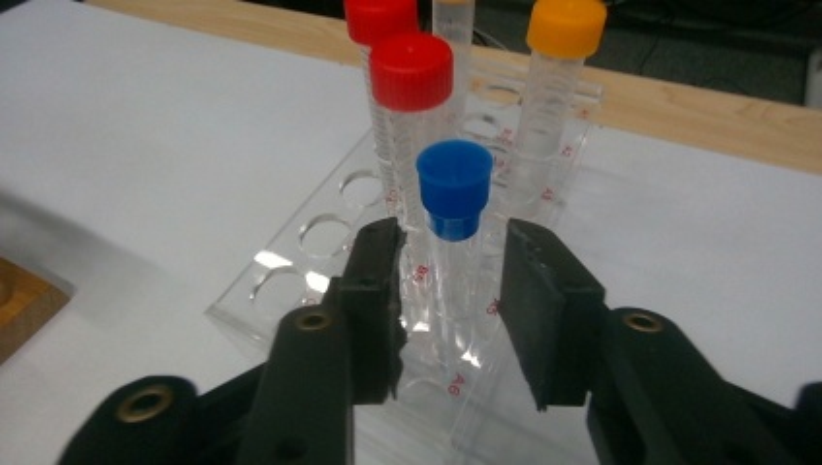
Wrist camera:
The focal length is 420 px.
How wide must the gripper open to fit around the red cap near [411, 57] in metres?
0.02 m
Please tell me the depth of the blue cap near [454, 163] as seen from the camera. Report lengths in metres.
0.08 m
So how far away from us is the red cap near [411, 57] in this picture in metres?
0.10 m
